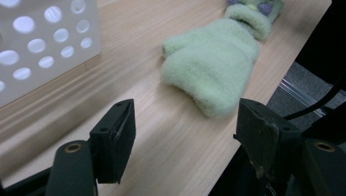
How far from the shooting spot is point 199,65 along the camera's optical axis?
0.140 m

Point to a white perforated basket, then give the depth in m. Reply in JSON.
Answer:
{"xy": [41, 49], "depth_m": 0.106}

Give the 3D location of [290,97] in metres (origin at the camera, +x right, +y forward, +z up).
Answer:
(0.773, 1.163, 0.004)

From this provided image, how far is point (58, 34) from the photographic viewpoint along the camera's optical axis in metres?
0.108

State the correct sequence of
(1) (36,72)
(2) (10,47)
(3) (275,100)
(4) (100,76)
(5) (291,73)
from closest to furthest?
(2) (10,47) < (1) (36,72) < (4) (100,76) < (3) (275,100) < (5) (291,73)

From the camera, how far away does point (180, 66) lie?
0.140 m

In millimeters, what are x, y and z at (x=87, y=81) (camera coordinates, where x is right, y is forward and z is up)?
(-68, 140, 13)

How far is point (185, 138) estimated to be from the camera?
137 mm

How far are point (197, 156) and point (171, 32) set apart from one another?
129mm

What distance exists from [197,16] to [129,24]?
0.085 m

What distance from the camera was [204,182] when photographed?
124 millimetres

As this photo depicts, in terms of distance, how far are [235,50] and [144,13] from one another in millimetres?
107

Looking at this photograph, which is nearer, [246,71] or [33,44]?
[33,44]

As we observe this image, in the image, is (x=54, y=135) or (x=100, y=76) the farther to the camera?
(x=100, y=76)

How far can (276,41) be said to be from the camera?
0.747 ft

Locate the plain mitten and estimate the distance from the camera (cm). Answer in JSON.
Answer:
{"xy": [212, 73], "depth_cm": 14.1}

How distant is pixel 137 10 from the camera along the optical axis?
19.5 centimetres

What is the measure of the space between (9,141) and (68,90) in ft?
0.152

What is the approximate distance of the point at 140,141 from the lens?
12.8 centimetres
